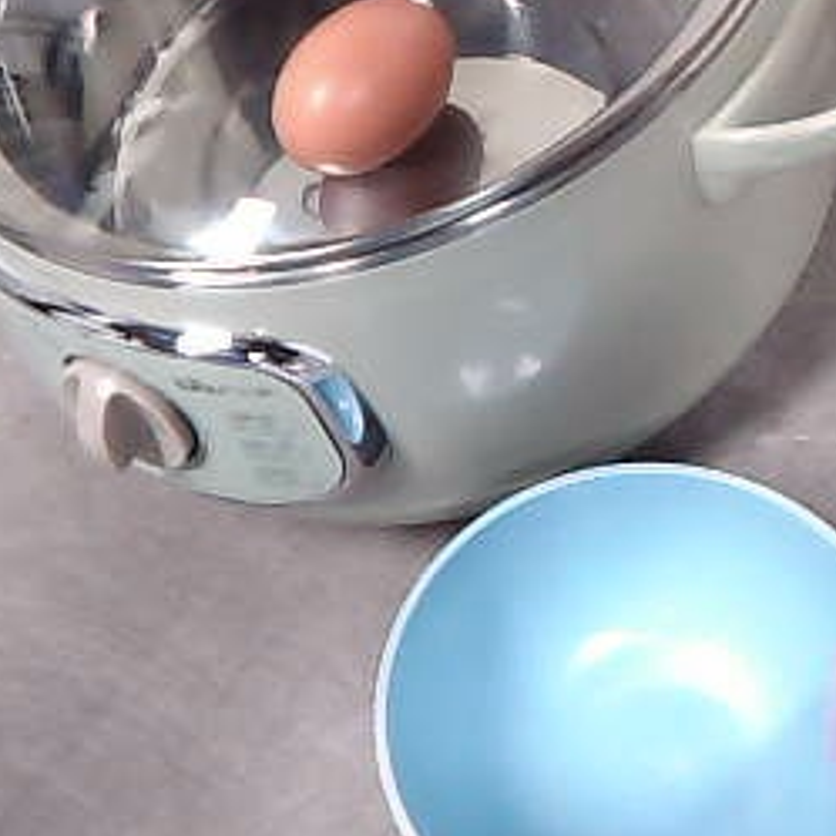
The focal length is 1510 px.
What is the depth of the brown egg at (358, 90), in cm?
42.8
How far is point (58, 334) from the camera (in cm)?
37.2
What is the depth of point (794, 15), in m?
0.338
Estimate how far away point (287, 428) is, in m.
0.361
